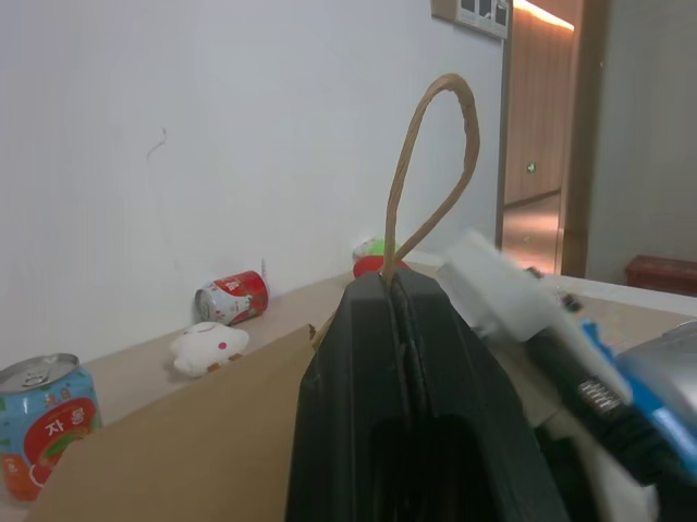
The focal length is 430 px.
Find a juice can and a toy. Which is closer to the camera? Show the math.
Juice can: pixel (231, 299), depth ~ 59.6 cm
Toy: pixel (207, 345), depth ~ 45.8 cm
Comparison: 45.8 < 59.6
Closer to the camera: toy
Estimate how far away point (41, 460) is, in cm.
29.1
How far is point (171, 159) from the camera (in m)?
0.577
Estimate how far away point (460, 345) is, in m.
0.067
